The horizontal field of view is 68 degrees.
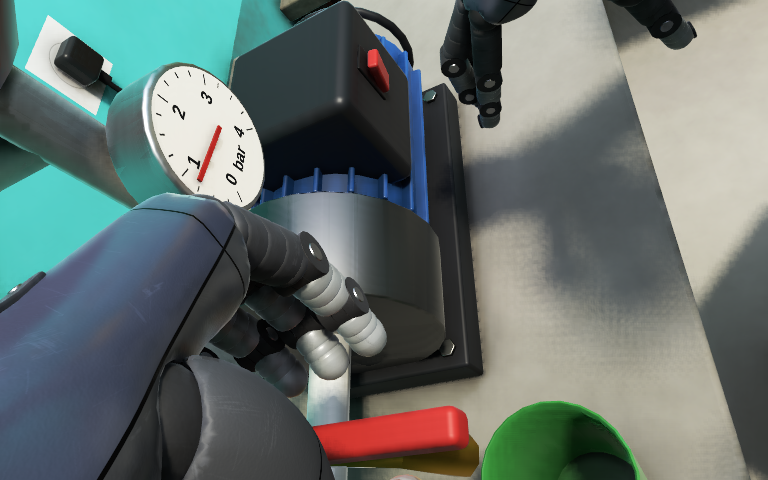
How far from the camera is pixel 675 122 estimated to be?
985 mm

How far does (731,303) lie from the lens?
81.8cm

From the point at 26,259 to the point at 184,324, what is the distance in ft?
1.625

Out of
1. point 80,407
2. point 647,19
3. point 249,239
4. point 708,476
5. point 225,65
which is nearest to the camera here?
point 80,407

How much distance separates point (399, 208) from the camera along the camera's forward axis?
1.217ft

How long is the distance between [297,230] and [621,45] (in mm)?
997

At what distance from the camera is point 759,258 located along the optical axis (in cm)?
82.5

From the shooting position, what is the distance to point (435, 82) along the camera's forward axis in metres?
0.599

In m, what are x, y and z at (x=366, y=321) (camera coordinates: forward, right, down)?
(0.197, -0.006, 0.028)

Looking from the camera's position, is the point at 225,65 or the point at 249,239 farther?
the point at 225,65

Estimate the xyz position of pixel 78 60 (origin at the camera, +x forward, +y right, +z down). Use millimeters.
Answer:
(586, -312, -183)

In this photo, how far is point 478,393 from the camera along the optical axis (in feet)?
1.396

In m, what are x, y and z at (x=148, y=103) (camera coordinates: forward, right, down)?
(0.227, -0.093, -0.054)

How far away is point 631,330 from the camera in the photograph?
1.274 ft

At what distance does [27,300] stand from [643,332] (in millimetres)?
376

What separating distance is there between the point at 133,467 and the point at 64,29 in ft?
2.187

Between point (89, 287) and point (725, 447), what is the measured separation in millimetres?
361

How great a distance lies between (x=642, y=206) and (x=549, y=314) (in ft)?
0.345

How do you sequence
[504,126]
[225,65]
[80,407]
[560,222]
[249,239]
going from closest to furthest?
[80,407] < [249,239] < [560,222] < [504,126] < [225,65]

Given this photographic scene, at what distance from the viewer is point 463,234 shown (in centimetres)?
47.4

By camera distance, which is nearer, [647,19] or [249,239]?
[249,239]

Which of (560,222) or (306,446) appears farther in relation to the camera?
(560,222)

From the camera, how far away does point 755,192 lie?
0.867m
